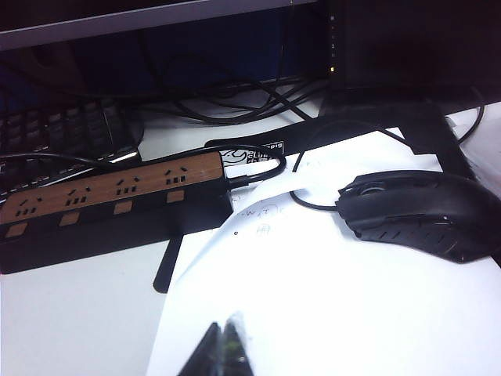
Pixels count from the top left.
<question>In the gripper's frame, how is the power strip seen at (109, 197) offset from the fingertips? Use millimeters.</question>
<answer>Left 117mm, then down 82mm, then forward 187mm.</answer>
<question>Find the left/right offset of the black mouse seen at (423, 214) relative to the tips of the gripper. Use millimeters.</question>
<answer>Right 120mm.</answer>
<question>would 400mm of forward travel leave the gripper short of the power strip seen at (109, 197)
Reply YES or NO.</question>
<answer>NO.</answer>
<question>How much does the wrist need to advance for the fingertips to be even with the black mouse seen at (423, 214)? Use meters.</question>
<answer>Approximately 0.137m.</answer>
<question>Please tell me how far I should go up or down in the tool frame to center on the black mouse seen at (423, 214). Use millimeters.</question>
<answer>Down 61mm.</answer>
